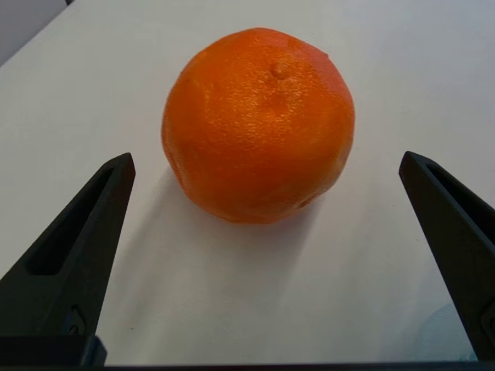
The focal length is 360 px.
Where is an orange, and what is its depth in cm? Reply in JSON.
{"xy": [258, 122], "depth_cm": 11.1}
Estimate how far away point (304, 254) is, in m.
0.166
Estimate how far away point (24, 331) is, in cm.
6.1
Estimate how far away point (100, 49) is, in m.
0.211
